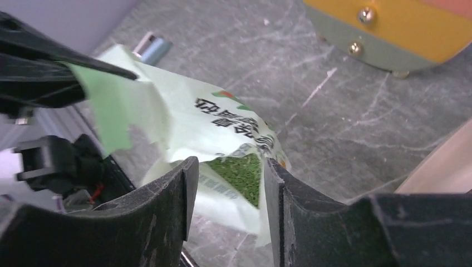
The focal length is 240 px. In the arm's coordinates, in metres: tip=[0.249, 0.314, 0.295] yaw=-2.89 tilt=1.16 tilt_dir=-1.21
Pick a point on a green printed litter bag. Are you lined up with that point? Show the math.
Green printed litter bag: pixel (191, 116)
Where the gripper would land if lowered straight down: (278, 187)
Gap right in the image ≈ -0.048 m
Gap up in the image ≈ 0.047 m
Image right, in the arm's axes = (cos(yaw), sin(yaw)) = (cos(-2.89), sin(-2.89)) = (-0.969, -0.249)
Image up, in the arm's axes = (-sin(yaw), cos(yaw)) = (0.249, -0.969)
Move = gap right × image right + gap up × image up = -0.048 × (-0.969, -0.249) + 0.047 × (0.249, -0.969) = (0.058, -0.034) m
Target = tip + move = (0.249, 0.314) + (0.058, -0.034) = (0.307, 0.280) m
Length of the move = √(0.058² + (-0.034)²) = 0.067 m
Lined up (within 0.02 m)? 0.067 ≥ 0.02, so no
